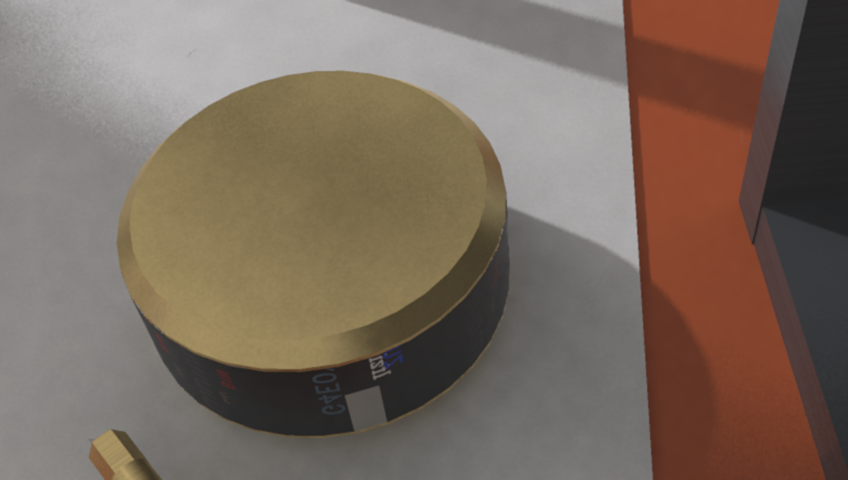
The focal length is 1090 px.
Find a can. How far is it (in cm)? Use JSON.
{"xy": [319, 252], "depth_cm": 22.3}
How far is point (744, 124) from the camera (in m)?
0.287
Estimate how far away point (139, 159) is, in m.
0.295
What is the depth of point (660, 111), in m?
0.292
